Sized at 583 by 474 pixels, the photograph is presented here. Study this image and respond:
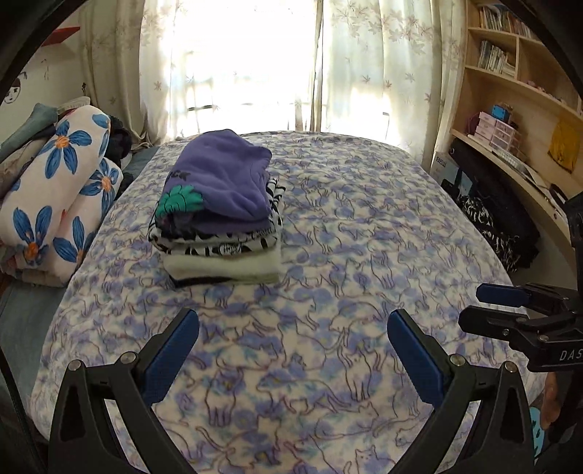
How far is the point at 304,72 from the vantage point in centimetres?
97.1

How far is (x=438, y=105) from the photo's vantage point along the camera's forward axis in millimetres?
922

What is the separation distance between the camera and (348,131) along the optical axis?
1.218 meters

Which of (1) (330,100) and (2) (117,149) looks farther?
(1) (330,100)

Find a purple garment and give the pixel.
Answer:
(222,174)

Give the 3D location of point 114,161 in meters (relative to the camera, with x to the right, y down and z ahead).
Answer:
(-0.884, -0.431, 0.816)

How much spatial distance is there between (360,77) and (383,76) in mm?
151

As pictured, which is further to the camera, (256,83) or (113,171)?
(256,83)

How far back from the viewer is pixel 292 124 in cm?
122.4

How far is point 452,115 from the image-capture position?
2.951 feet

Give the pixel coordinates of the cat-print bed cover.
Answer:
(365,237)

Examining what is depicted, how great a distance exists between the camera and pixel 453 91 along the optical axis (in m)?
0.813

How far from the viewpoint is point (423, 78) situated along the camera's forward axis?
2.704 feet

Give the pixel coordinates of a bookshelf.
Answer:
[509,73]

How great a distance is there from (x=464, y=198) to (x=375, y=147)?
59.3 cm

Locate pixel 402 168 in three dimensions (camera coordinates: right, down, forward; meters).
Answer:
(0.532, -0.371, 0.926)

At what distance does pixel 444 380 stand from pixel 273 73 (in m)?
1.381

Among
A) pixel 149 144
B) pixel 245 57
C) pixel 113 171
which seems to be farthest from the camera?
pixel 149 144

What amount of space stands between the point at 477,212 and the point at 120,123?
1.986m

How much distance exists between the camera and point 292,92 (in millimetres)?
1062
